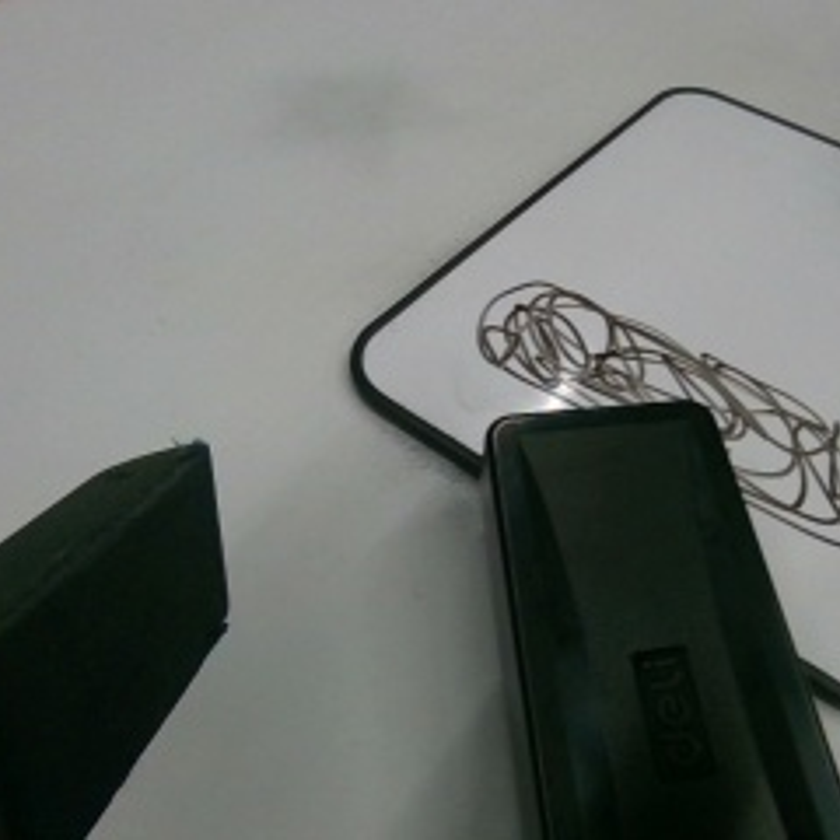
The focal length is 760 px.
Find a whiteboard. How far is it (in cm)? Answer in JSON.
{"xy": [834, 264], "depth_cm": 24.7}
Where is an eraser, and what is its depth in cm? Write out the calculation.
Pixel: (659, 614)
Edges: (515, 651), (782, 613)
Size in pixels = √((782 − 515)² + (651 − 613)²) = 270 px
Real size ≈ 4.9 cm
Distance from the camera = focal length × real size / size in pixels = 760 × 4.9 / 270 = 13.8 cm
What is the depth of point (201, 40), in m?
0.308
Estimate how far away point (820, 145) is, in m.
0.291
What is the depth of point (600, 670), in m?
0.127
